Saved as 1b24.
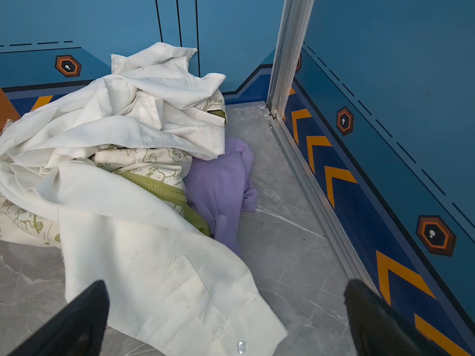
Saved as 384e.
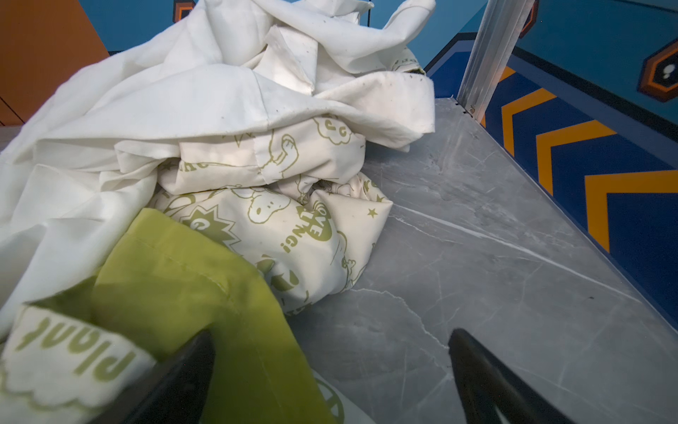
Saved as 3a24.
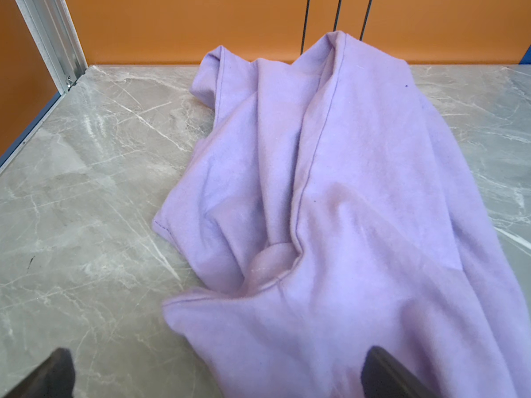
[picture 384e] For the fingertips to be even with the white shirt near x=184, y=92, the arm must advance 8.9cm.
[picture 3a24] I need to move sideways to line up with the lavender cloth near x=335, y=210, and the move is 6.5cm to the right.
